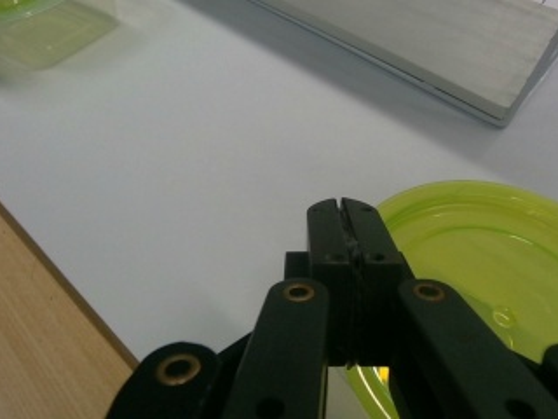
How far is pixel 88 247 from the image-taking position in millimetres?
208

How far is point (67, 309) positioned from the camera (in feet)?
0.622

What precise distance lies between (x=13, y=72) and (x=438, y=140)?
30.8 centimetres

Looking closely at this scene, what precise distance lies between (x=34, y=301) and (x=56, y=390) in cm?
4.7

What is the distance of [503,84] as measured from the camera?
0.816 ft

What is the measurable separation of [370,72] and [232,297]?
0.196 meters

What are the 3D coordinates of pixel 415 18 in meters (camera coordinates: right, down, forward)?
(0.110, -0.153, 0.295)

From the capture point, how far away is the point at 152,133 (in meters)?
0.252

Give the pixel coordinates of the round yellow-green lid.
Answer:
(532,269)

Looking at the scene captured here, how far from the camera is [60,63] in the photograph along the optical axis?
0.296 meters

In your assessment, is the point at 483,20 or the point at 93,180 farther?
the point at 483,20

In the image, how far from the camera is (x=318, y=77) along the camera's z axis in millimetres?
278

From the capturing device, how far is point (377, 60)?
280 millimetres

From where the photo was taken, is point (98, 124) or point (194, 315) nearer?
point (194, 315)

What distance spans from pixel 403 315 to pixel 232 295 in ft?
0.427

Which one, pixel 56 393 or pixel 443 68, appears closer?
pixel 56 393

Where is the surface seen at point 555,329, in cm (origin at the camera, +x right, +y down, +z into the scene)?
(12.8, 5.5, 16.6)

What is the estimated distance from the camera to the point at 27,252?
0.687 ft
